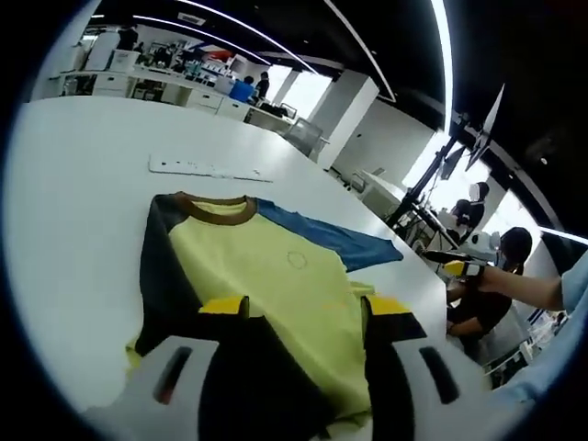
Query: Measure how far the white strip at (208, 169) and the shirt at (267, 277) are from each other. (in centimetres)
Result: roughly 25.8 centimetres
Query: Report the point-to-point distance between the point at (401, 143) and the point at (390, 146). (in centimetres)
Result: Best guess: 28.7 centimetres.
Query: Is the point at (401, 143) nearer to the camera than the white strip at (208, 169), or the other way round?
Result: The white strip at (208, 169) is in front.
Query: What distance separates the point at (166, 109) from the point at (336, 237) in centimetres?
Result: Approximately 74.2 centimetres.
Query: Would you say the point at (390, 146) or the shirt at (267, 277) is farther from the camera?
Result: The point at (390, 146).
Query: closer to camera: the point at (326, 87) or the point at (351, 368)?
Result: The point at (351, 368) is closer to the camera.
Query: Pick the nearer of the point at (435, 280) and the point at (336, 237).
Result: The point at (336, 237) is closest.
Query: Distance, the point at (351, 368) to the point at (326, 87) in centimetres?
Result: Somewhere around 598.5 centimetres.
